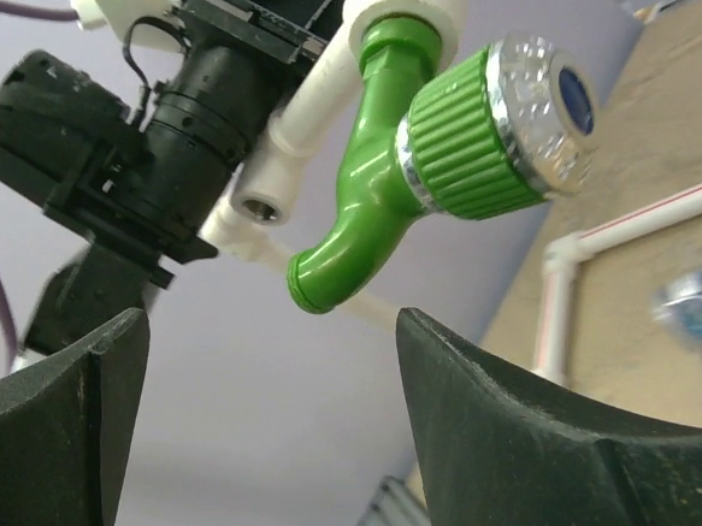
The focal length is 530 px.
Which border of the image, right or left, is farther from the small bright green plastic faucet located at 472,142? Left
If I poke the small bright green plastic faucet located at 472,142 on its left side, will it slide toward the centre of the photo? No
